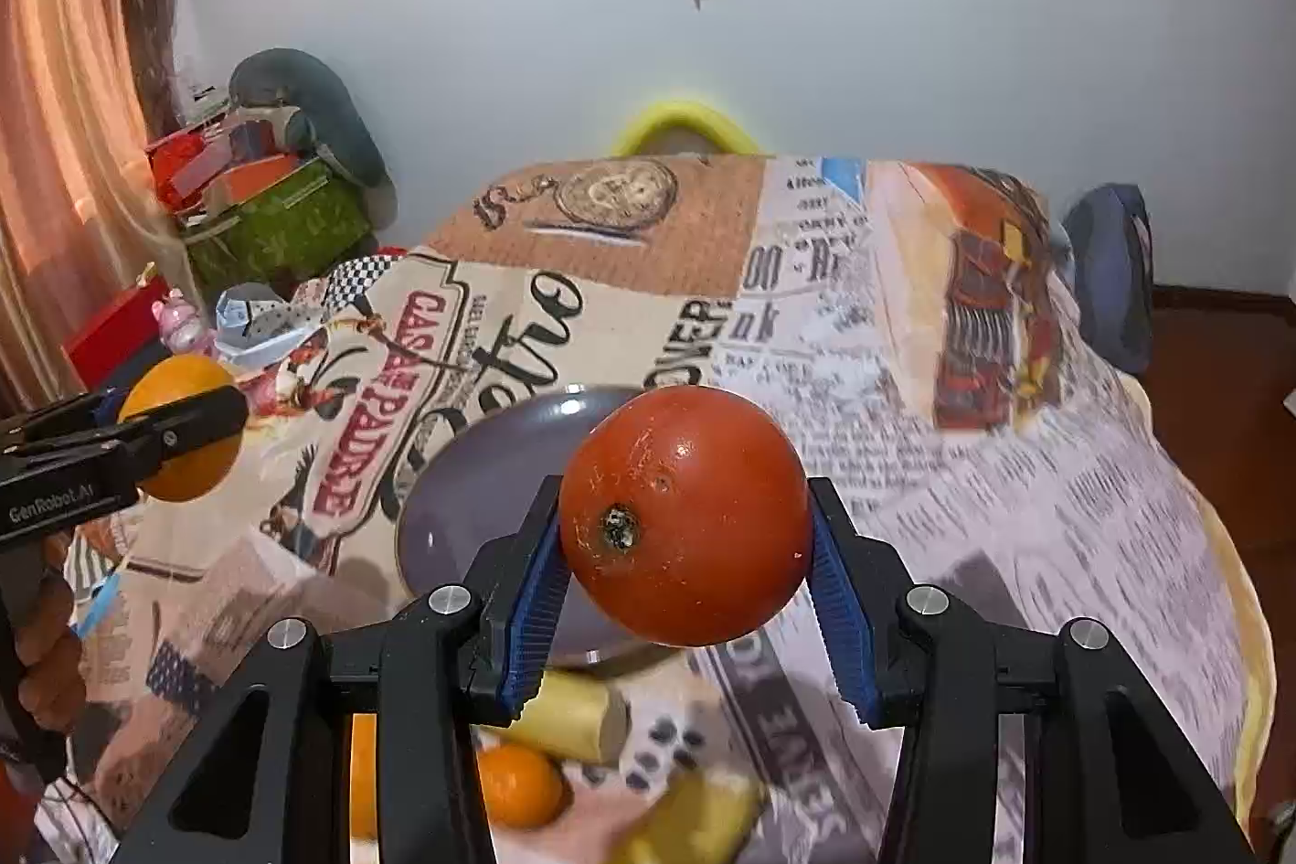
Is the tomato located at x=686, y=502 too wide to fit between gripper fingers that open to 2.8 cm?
Yes.
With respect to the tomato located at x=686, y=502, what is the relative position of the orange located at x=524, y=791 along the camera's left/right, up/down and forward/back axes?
5.9 cm to the left, 13.8 cm down and 6.9 cm forward.
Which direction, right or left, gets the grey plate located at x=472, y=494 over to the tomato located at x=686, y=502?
Right.
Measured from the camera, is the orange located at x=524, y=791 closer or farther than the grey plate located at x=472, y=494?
Closer.
